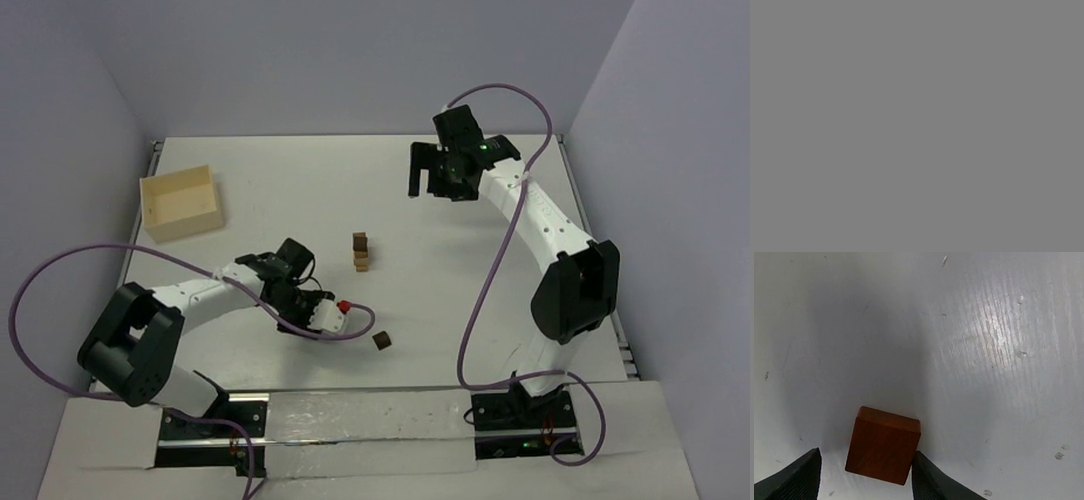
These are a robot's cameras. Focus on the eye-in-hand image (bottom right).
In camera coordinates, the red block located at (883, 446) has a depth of 136 millimeters.
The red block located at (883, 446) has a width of 29 millimeters.
